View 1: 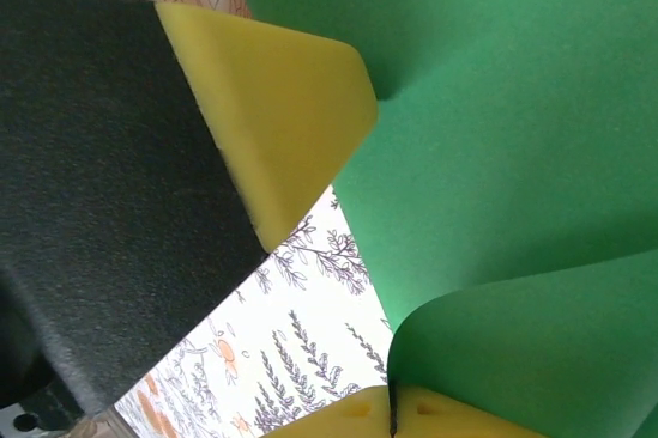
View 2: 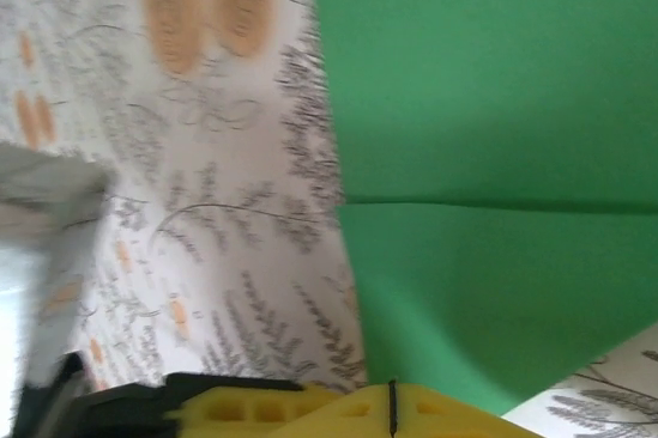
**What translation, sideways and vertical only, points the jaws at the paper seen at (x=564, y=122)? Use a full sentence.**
You point straight at the paper seen at (x=564, y=122) after moving 3.1 centimetres right and 5.4 centimetres up.

